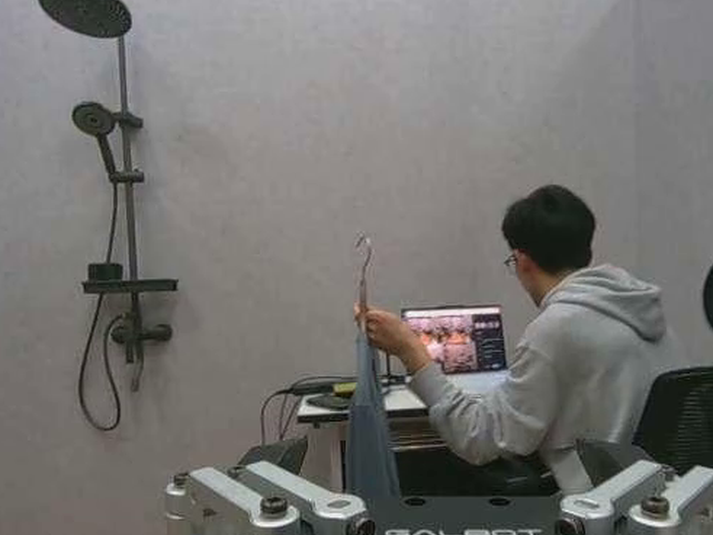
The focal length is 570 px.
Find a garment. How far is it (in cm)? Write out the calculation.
Position in the image: (588, 356)
Edges: (462, 456), (666, 325)
Apparent span = √((666 − 462)² + (456 − 325)²) = 242 px
Actual span ≈ 47.4 cm
Distance = focal length × actual span / apparent span = 570 × 47.4 / 242 = 111.6 cm
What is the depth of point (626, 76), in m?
2.145
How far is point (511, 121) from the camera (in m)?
2.108
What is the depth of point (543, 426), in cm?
106.2
